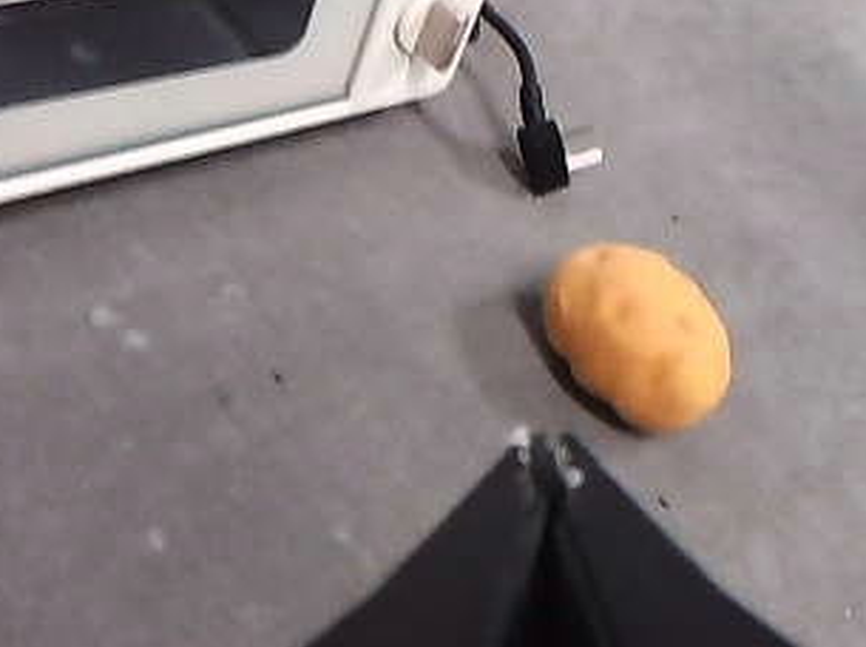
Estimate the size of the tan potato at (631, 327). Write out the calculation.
Real span ≈ 8.9 cm
Endpoints: (563, 259), (712, 408)
Span in the image = √((712 - 563)² + (408 - 259)²) = 211 px
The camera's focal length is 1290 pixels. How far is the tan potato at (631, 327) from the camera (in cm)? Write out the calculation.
Depth = focal length × real span / span in the image = 1290 × 8.9 / 211 = 54.4 cm
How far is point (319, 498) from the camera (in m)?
0.474
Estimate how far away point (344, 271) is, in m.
0.560
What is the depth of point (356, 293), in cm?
55.3
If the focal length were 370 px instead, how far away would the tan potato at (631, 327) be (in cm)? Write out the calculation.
Depth = focal length × real span / span in the image = 370 × 8.9 / 211 = 15.6 cm
